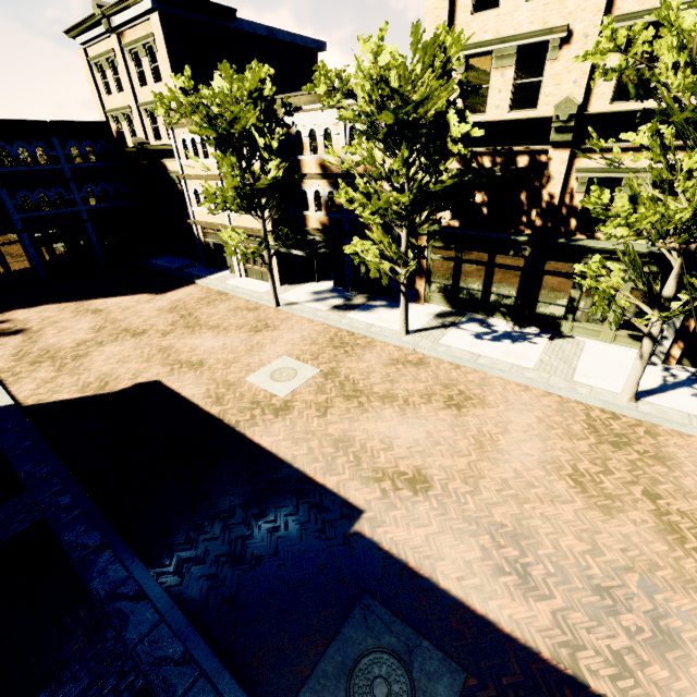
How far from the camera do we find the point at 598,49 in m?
7.38

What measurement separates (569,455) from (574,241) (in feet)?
27.1

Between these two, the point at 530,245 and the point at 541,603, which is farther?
the point at 530,245

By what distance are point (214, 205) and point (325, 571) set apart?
21860 mm

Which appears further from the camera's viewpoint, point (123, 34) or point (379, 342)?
point (123, 34)

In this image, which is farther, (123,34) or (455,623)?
(123,34)

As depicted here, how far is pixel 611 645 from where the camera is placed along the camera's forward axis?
5895 mm

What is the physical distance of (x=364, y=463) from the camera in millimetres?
9484

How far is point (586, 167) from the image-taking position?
12.1 metres

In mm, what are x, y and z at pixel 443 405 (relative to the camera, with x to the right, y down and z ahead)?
(3130, 1878, 11445)

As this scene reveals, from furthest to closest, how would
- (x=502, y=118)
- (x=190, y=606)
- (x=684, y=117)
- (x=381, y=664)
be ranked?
1. (x=502, y=118)
2. (x=684, y=117)
3. (x=190, y=606)
4. (x=381, y=664)

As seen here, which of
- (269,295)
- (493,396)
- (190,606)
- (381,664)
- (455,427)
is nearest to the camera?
(381,664)

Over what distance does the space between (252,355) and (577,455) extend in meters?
11.9

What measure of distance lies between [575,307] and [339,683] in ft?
48.1

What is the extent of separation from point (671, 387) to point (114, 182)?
36210mm

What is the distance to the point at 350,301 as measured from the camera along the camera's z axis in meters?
19.2

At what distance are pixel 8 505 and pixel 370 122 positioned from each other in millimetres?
14232

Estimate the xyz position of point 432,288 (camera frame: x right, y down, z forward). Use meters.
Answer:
(4.35, -3.11, 17.95)

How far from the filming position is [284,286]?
849 inches

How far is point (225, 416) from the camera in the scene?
37.4 ft

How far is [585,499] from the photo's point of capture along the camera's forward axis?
8.29 metres

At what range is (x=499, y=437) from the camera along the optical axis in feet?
33.2

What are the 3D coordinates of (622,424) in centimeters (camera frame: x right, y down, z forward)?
(817, 226, 1039)
